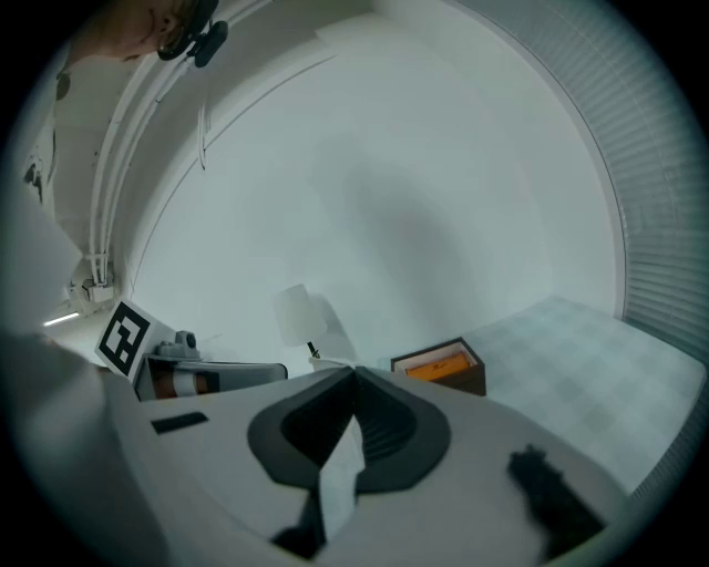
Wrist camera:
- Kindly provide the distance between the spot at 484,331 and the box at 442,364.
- ~28.1 centimeters
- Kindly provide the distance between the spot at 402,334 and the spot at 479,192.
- ~56.7 centimeters
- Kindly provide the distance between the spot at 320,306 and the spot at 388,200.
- ~44.6 centimeters
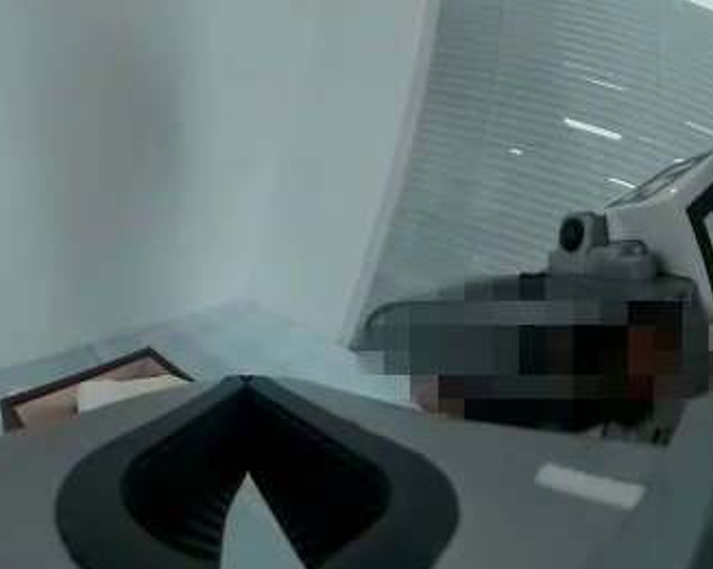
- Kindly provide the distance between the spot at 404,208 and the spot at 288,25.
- ~51.0 centimeters
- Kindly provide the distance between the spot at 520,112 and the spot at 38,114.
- ~88.6 centimeters
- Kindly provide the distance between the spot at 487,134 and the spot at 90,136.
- ~77.1 centimeters
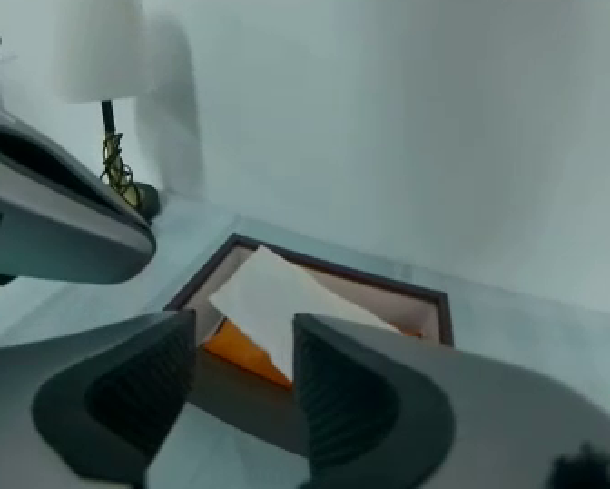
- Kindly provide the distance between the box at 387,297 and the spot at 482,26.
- ~29.7 centimeters
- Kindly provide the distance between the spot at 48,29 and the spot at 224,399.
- ~82.7 centimeters
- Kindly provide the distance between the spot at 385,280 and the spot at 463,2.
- ~30.0 centimeters
